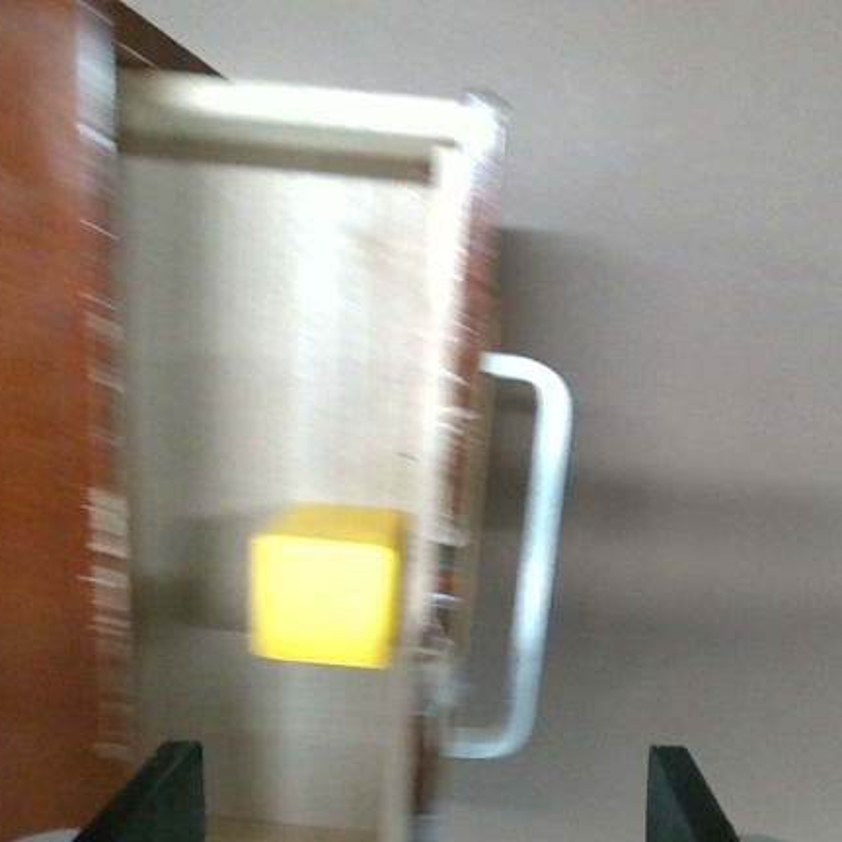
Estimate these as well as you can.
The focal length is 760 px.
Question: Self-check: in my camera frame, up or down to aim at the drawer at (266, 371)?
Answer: up

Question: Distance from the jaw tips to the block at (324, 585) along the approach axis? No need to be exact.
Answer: 9 cm

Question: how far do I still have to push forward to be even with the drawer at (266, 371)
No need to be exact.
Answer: 13 cm

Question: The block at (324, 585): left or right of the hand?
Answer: left

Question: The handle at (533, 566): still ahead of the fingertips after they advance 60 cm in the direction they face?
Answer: nope

